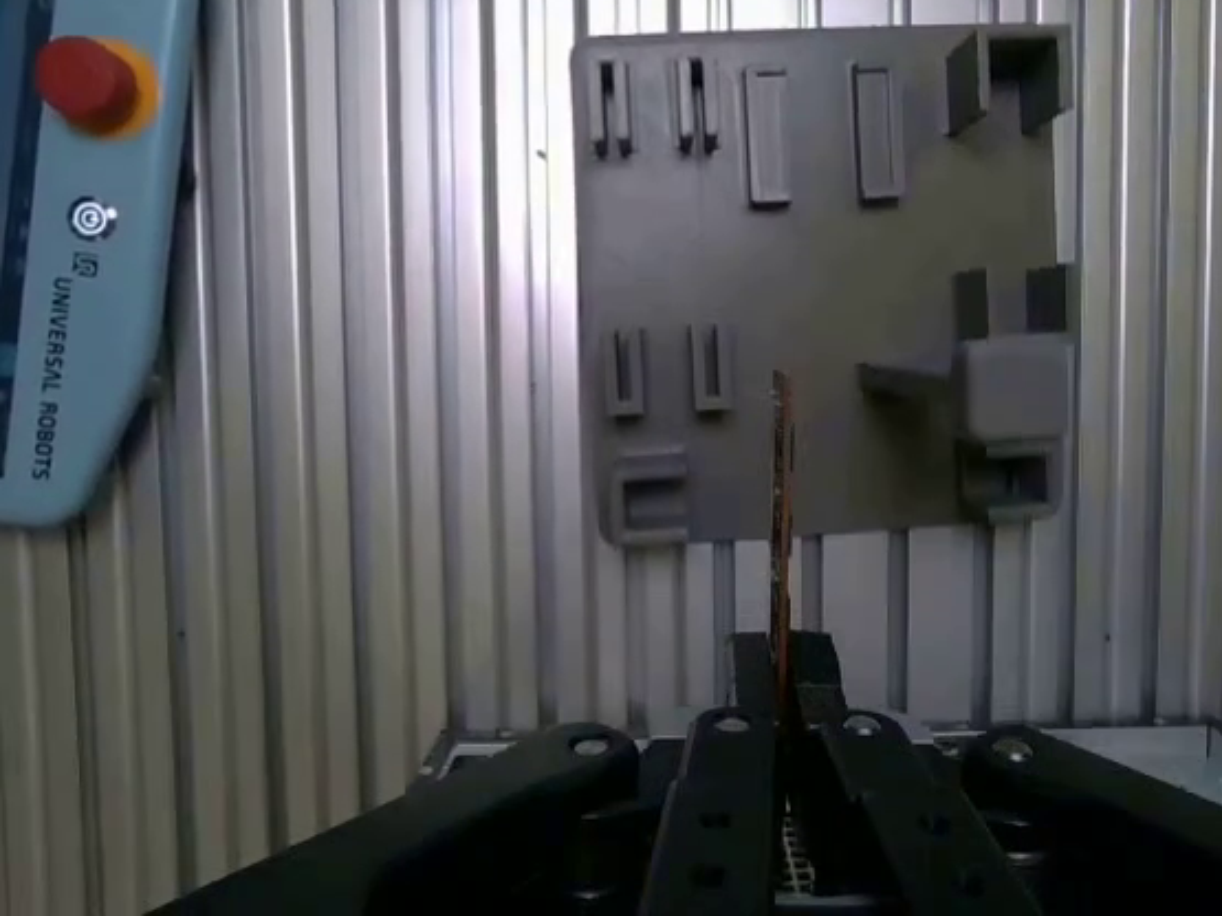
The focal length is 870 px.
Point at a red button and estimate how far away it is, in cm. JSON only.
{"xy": [84, 80], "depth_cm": 30.8}
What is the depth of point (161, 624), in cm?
37.1
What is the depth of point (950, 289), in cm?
37.5
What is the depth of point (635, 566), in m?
0.384
